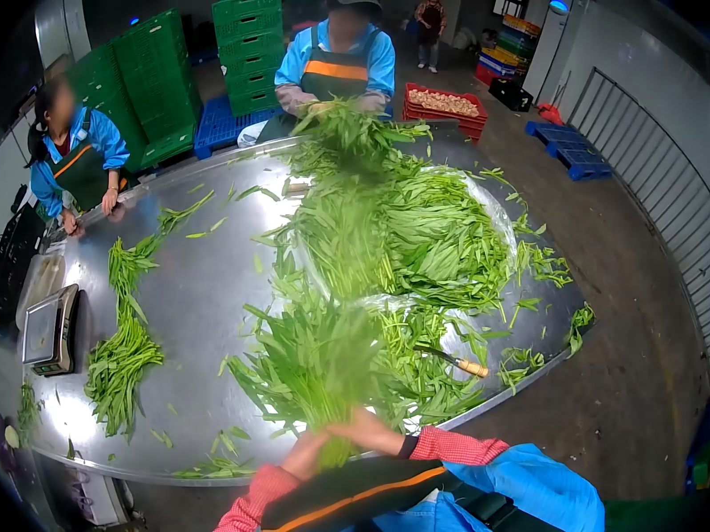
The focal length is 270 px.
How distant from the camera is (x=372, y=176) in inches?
30.44

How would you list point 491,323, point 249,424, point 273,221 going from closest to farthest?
point 249,424, point 491,323, point 273,221

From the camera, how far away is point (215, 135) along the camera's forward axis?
6.764 ft

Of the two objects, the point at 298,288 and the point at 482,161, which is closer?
the point at 298,288

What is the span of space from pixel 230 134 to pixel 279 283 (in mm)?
2079

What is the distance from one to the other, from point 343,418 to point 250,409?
0.260m

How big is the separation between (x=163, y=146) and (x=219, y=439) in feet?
8.519

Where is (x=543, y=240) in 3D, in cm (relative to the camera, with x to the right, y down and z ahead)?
(67.8, -9.0, 81.3)

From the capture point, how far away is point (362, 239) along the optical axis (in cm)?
65.5

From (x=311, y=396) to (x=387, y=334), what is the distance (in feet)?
0.755

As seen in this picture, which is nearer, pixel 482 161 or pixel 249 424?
pixel 249 424

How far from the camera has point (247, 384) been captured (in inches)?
22.43

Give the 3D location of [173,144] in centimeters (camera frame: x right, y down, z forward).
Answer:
(-169.0, -111.9, 193.1)

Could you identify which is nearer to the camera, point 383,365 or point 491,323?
point 383,365

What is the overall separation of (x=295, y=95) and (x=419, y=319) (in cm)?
87.1

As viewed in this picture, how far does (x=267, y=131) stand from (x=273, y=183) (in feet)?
0.908

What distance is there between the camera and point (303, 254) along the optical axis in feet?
2.380

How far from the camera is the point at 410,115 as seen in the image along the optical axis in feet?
5.174

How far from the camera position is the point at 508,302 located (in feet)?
2.236

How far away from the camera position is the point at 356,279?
65.6cm

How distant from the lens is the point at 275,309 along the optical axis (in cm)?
67.3

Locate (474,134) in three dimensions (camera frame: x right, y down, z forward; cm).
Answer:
(84.6, -93.6, 164.1)

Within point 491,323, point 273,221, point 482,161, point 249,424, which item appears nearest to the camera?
point 249,424
